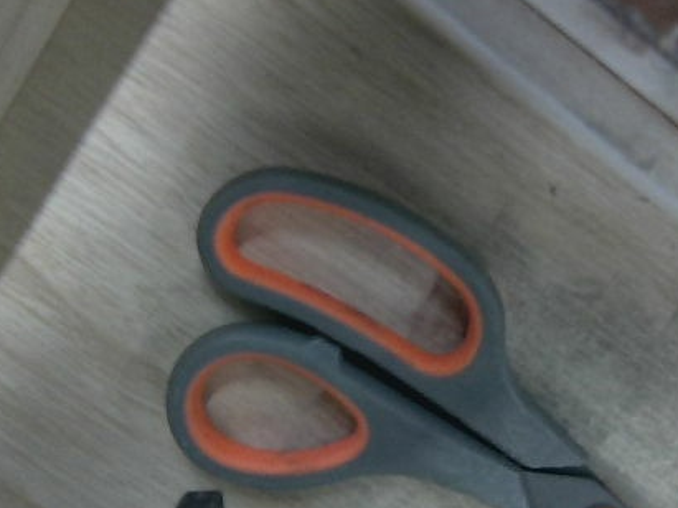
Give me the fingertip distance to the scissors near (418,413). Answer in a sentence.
That's about 2.6 cm.
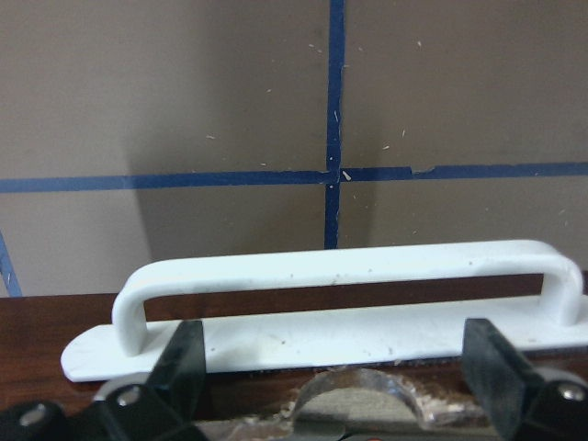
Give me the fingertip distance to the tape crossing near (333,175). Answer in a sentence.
That's about 15.5 cm.
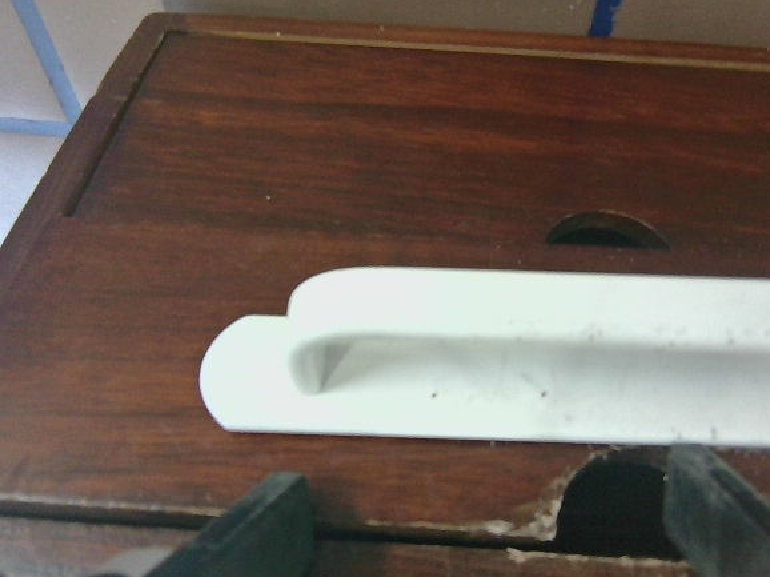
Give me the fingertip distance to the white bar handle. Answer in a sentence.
That's about 3.0 cm.
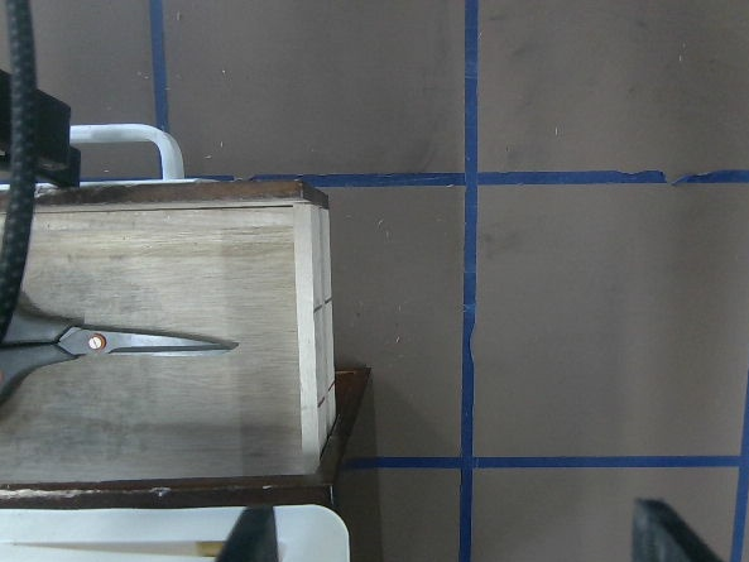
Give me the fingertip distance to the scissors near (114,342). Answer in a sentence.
That's about 20.6 cm.
